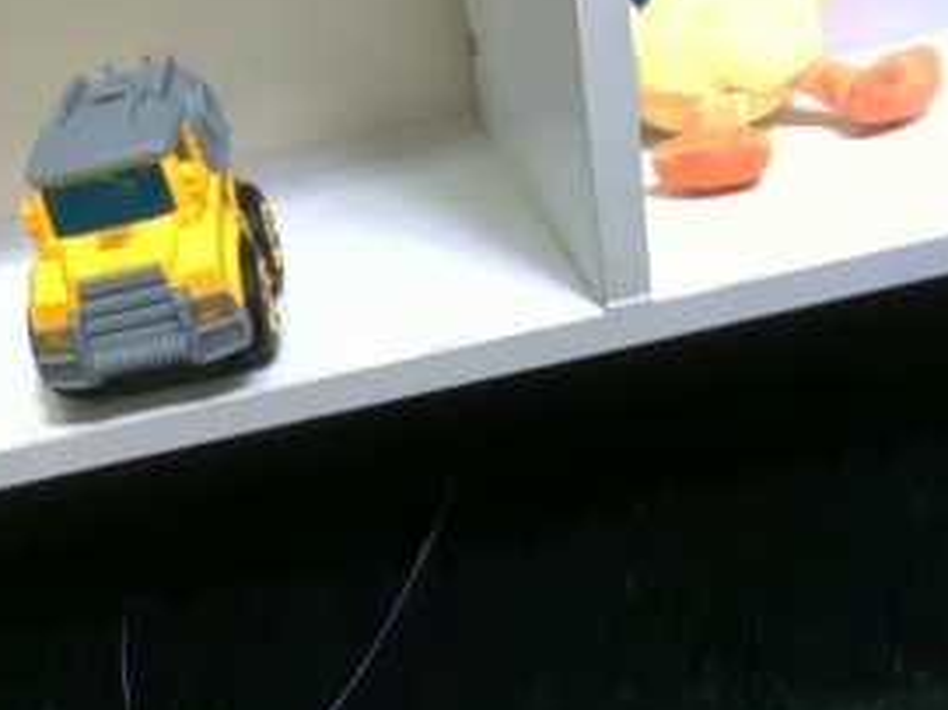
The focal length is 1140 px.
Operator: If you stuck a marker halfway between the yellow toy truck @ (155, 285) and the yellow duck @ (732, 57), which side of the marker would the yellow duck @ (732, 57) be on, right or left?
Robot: Right.
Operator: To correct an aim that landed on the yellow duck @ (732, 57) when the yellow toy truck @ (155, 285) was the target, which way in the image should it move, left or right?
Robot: Left.
